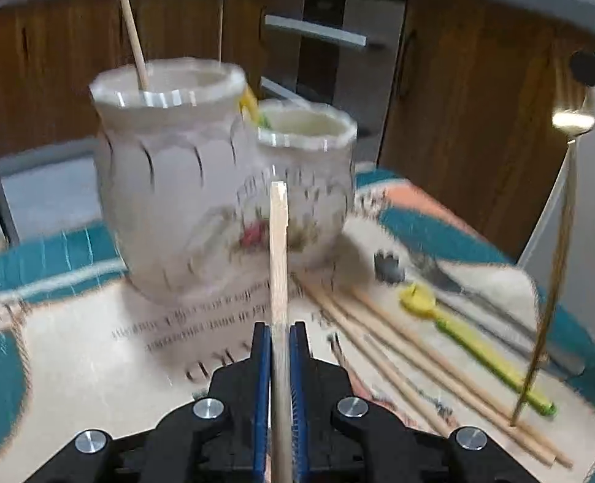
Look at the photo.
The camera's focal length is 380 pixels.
Query: From the camera's point of view, is the wooden chopstick near [278, 258] or the shorter jar near [313, 184] farther away?
Result: shorter jar
Query: Tell me the distance from the viewpoint to the yellow-green fork near [472, 340]. Give it in m. Leave out the unit.
Result: 0.224
Query: What's the spatial distance between the yellow-green fork near [472, 340] and the taller jar near [172, 173] in m? Leave out the unit.
Result: 0.207
Query: Camera-to-spot at [283, 77] range in m? Leave out the unit.
Result: 1.096
Query: Is it the taller jar near [172, 173] or the metal fork near [449, 285] that's farther from the camera?
Result: metal fork
Query: I'd like the distance from the camera to the spot at [132, 267]. Give it in m. Leave out the unit.
Result: 0.214
Query: What's the camera depth reading for the spot at [530, 281] in m? Leave out the unit.
Result: 0.288
Query: Compute the depth of the spot at [377, 146] in camera coordinates. Give it in m. Leave out the unit.
Result: 0.821
